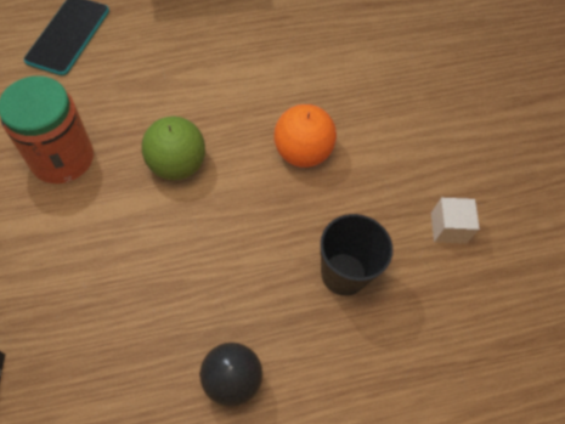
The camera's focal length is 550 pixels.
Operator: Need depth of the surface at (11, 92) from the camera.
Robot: Approximately 0.618 m.
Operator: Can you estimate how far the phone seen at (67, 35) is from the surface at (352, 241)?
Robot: Approximately 0.520 m.
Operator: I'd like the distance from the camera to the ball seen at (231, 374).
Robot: Approximately 0.537 m.
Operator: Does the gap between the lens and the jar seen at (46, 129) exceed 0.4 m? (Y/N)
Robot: Y.
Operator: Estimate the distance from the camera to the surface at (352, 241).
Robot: Approximately 0.650 m.
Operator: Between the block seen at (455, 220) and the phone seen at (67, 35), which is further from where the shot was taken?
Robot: The phone.
